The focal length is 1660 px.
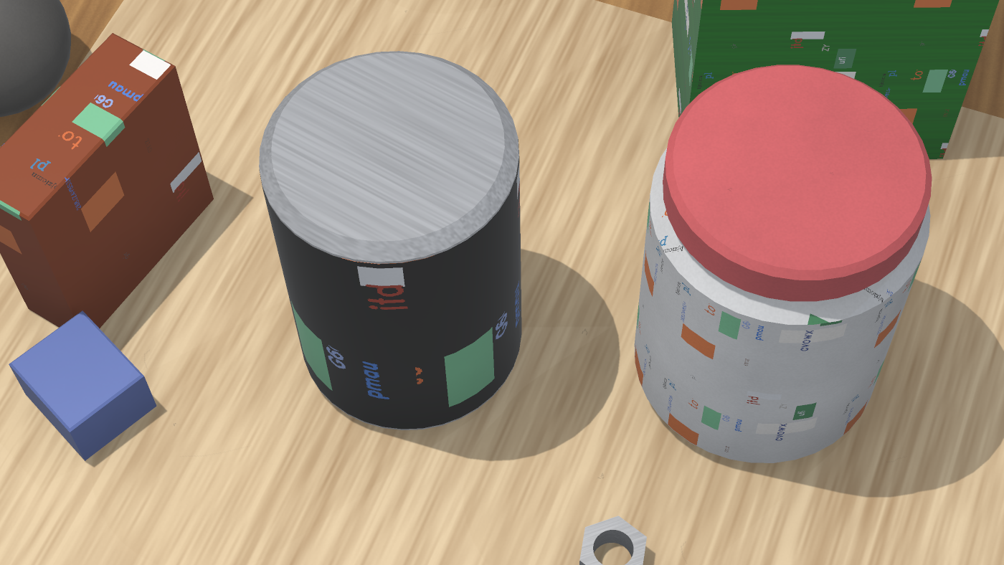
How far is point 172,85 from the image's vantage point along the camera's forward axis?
533 mm

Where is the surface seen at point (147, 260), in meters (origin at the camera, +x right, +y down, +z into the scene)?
(-0.122, -0.008, 0.571)

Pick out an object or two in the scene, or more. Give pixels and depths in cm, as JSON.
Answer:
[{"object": "block", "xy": [83, 385], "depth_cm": 52.9}, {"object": "can", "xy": [399, 235], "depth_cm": 45.2}]

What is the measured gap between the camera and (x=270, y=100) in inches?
24.25

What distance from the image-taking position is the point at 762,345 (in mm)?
466

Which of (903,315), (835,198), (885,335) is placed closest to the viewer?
(835,198)

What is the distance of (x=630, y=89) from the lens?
61.6cm

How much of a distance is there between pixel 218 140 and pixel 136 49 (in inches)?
3.15

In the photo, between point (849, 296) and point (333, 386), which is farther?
point (333, 386)

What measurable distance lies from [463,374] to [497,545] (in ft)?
0.18

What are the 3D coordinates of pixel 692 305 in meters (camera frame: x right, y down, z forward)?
(0.054, 0.006, 0.468)

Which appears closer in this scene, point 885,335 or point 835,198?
point 835,198

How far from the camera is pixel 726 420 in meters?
0.51

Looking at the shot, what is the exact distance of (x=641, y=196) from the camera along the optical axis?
23.25 inches

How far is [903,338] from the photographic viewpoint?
55.8 centimetres

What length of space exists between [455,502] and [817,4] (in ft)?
0.64

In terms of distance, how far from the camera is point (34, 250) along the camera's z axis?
0.52m

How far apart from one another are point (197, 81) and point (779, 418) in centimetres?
25.9
